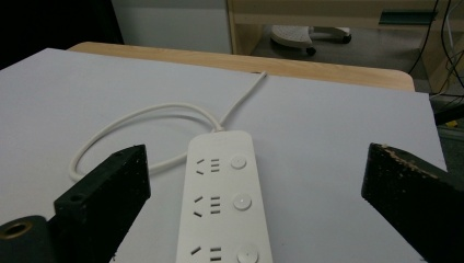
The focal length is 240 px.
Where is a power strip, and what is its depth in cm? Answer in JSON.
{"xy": [222, 231], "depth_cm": 17.4}
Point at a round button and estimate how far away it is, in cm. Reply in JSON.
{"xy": [242, 199], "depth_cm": 18.8}
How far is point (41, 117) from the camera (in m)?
0.364
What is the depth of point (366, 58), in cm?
130.5
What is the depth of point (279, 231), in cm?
19.9
